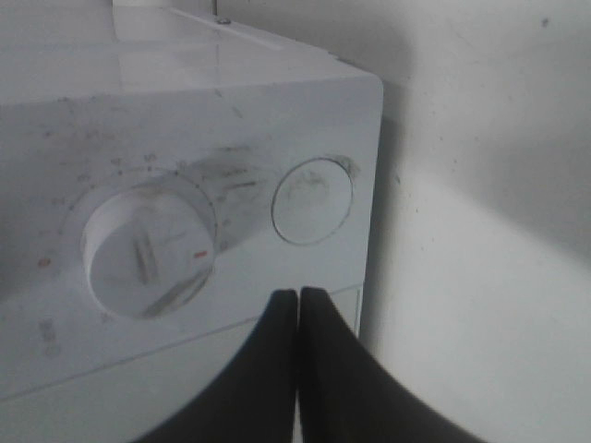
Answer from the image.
| depth reading for the round button | 176 millimeters |
| the round button width estimate | 35 millimeters |
